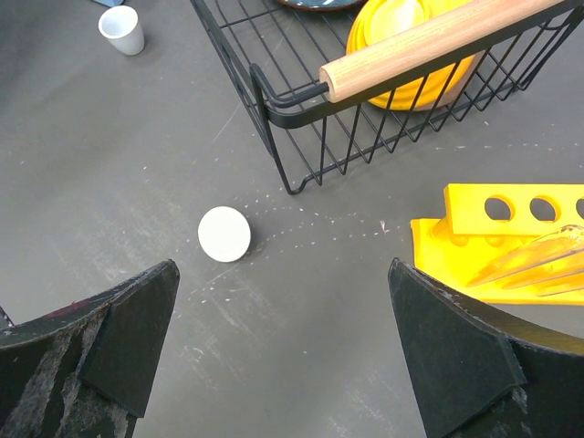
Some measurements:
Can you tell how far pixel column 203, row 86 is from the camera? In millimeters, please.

I'd say 413 millimeters.

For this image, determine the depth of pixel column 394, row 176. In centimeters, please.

About 36.5 centimeters.

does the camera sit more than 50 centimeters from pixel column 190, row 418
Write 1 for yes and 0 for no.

0

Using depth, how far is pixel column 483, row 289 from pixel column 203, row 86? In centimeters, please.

Straight line: 36.1 centimeters.

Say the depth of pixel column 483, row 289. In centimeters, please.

Roughly 30.9 centimeters from the viewpoint.

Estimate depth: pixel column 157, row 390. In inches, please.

The depth is 12.3 inches.

